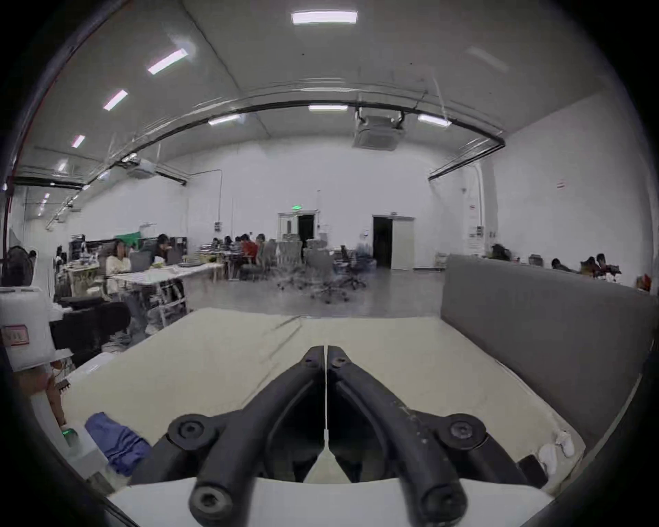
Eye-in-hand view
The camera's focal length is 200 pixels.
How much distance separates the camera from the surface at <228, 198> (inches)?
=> The surface at <228, 198> sits about 268.3 in away.
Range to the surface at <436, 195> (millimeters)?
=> Estimated at 6611 mm.
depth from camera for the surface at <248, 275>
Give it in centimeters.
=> Approximately 495.9 cm.
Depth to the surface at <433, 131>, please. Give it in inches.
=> 201.1 in.
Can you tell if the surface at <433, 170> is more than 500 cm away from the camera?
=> yes
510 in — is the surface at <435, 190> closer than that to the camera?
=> yes
